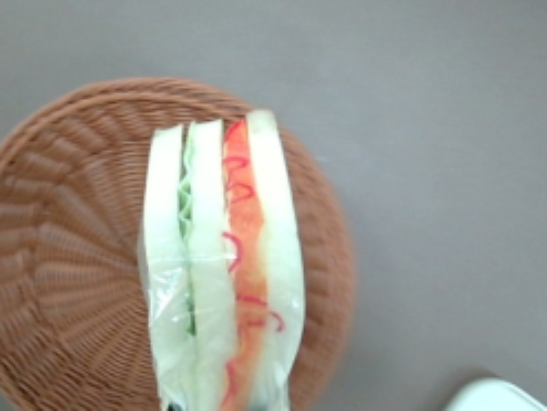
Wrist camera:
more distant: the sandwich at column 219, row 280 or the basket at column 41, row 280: the basket
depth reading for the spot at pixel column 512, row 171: 0.405 m
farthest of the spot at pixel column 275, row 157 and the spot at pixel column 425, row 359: the spot at pixel column 425, row 359
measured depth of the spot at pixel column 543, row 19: 0.400 m
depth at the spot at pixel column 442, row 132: 0.404 m
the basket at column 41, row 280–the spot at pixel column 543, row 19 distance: 0.451 m
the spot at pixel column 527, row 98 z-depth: 0.403 m
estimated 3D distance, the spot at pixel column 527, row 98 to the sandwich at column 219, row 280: 0.359 m
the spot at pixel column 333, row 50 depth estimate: 0.402 m
